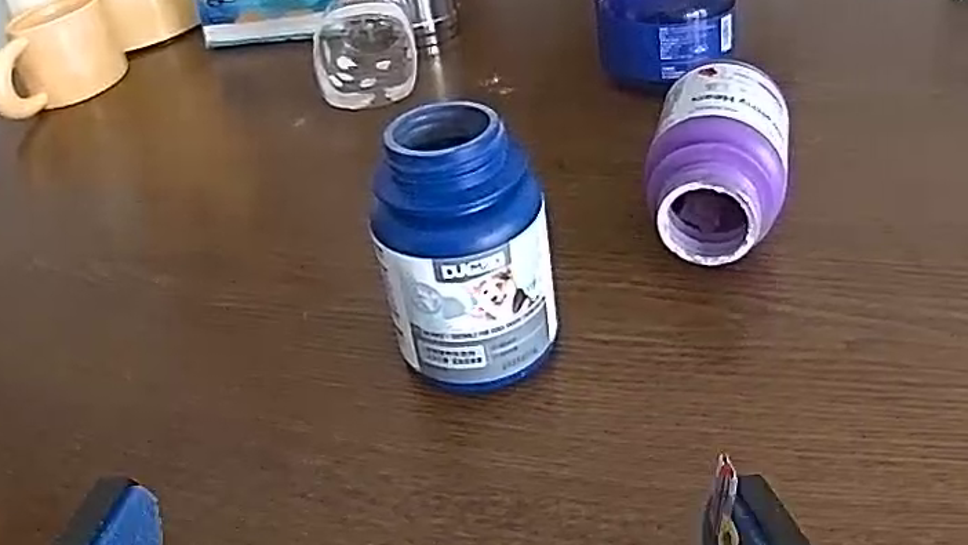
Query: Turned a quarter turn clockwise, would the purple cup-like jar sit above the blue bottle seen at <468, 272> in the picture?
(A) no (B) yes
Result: A
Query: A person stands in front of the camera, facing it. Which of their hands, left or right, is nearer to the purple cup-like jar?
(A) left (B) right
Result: A
